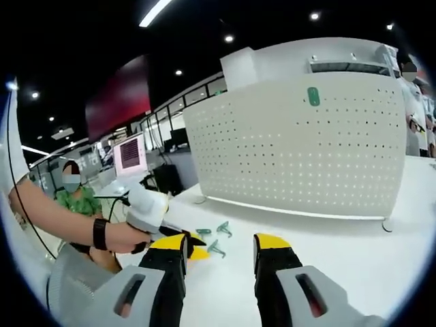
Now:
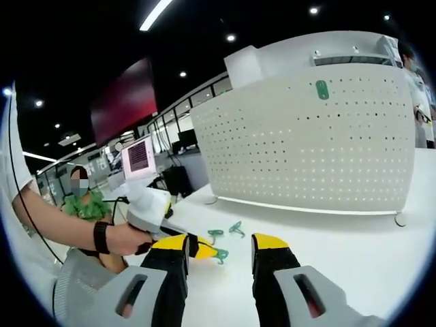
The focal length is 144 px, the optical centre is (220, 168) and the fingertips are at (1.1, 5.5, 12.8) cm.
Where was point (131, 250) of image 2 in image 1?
[128, 248]
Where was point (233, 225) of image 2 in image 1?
[220, 225]
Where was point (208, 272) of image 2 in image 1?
[199, 270]
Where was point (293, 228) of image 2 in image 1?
[281, 230]
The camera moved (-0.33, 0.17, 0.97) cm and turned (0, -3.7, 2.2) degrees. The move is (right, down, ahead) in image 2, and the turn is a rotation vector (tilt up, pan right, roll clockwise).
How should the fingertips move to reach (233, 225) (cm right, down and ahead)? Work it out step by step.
Same point in image 1: (220, 225)
Lens distortion: small
Without the rotation = (220, 225) rotated by (0, 3.7, -2.2) degrees = (232, 225)
Disparity in x = 232 − 233 = -1 px, too small to triangulate
Estimated depth ≈ 36.9 cm
Right of the camera ≈ 3.5 cm
Down from the camera ≈ 15.6 cm
Offset = (right, down, depth) − fingertips = (3.5, 15.6, 36.9) − (1.1, 5.5, 12.8) = (2.4, 10.1, 24.1) cm
Would closing now pinch that exact spot? no
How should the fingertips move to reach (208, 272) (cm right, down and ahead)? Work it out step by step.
Same point in image 1: (199, 270)
Lens distortion: too large to triangulate
Estimated depth ≈ 25.1 cm
Right of the camera ≈ -2.6 cm
Down from the camera ≈ 22.3 cm
Offset = (right, down, depth) − fingertips = (-2.6, 22.3, 25.1) − (1.1, 5.5, 12.8) = (-3.7, 16.8, 12.3) cm
Would closing now pinch that exact spot? no
